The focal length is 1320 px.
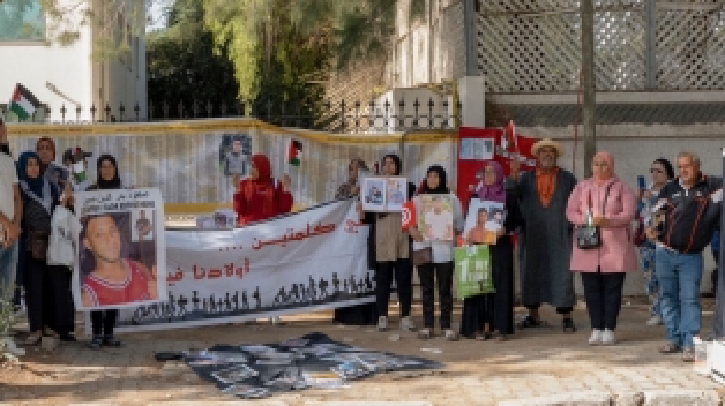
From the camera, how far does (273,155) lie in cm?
1459

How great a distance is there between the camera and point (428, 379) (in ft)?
34.8

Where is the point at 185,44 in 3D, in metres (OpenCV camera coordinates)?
(-5.35, -4.79, 39.85)

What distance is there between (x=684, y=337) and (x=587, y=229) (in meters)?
1.26

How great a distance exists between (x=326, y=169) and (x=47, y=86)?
12.3 meters

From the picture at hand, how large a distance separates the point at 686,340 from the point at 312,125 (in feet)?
20.0

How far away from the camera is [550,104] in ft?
51.8

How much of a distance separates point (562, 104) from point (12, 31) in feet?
51.3

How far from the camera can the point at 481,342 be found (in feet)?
40.8

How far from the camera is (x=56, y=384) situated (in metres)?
10.2

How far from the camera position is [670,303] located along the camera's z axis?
461 inches

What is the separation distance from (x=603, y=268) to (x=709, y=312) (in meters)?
2.77

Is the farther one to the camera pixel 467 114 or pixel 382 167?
pixel 467 114

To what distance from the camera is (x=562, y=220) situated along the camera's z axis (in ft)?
43.2

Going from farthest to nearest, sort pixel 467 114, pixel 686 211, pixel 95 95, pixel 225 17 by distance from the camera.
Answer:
pixel 95 95 > pixel 225 17 > pixel 467 114 > pixel 686 211

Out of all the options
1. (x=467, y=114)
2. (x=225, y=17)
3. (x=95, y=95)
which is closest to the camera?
(x=467, y=114)

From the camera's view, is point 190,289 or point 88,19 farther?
point 88,19

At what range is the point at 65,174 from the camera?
1174 centimetres

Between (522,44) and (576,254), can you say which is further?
(522,44)

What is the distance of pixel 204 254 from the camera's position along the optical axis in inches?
503

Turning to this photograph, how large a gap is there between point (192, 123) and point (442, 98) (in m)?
3.00

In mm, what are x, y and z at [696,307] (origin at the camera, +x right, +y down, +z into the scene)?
(2822, 895, 11503)

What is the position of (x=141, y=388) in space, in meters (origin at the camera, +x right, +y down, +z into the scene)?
(-1.72, 1.45, 10.22)
